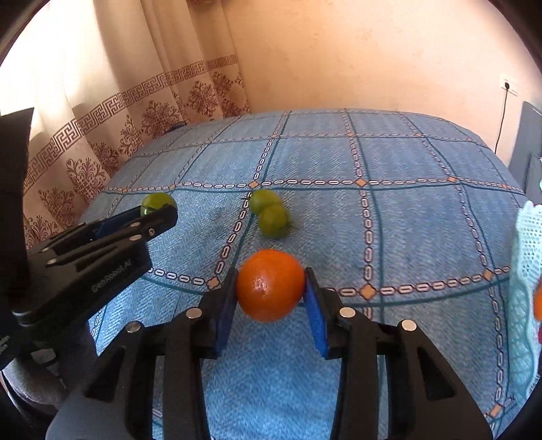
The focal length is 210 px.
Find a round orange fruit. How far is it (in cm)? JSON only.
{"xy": [271, 277], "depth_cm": 9.9}
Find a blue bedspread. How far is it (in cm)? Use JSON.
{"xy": [403, 206], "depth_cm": 17.8}
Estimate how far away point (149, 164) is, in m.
0.360
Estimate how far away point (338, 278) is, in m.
0.151
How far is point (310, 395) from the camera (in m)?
0.097
